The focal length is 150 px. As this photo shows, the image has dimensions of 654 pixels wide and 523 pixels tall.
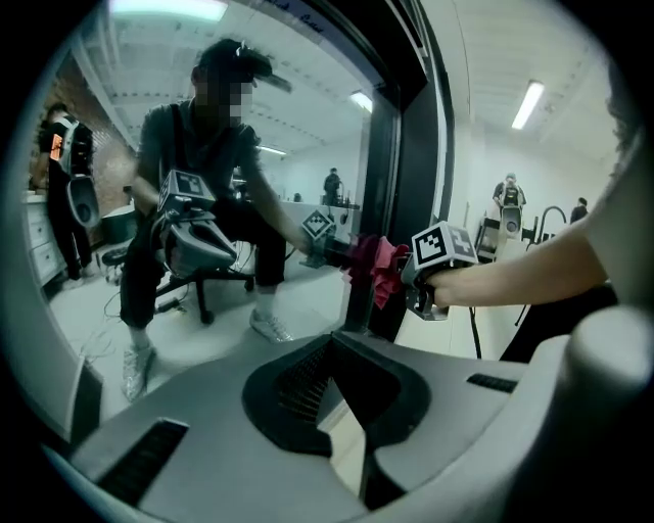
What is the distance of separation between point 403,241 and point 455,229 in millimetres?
181

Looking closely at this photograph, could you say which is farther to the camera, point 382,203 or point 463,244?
point 382,203

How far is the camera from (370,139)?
0.362 m

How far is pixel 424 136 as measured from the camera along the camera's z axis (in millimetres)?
278

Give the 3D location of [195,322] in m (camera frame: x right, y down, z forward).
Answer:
(-0.620, 0.297, 0.561)

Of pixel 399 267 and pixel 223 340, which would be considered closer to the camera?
pixel 399 267

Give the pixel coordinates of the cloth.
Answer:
(375,269)

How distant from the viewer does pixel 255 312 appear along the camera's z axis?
59.6 centimetres

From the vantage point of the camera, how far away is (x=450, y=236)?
19.0 centimetres

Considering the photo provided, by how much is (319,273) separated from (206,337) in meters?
0.884

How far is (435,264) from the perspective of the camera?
0.673 feet

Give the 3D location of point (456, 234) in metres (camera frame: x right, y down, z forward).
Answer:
(0.194, -0.037, 0.192)

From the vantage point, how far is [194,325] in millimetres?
544

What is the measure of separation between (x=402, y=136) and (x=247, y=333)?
34.62 inches

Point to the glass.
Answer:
(297,142)

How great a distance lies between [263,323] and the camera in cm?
59.2

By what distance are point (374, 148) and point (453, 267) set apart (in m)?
0.364

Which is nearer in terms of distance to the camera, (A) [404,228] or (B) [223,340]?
(A) [404,228]

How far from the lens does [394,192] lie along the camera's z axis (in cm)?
36.3
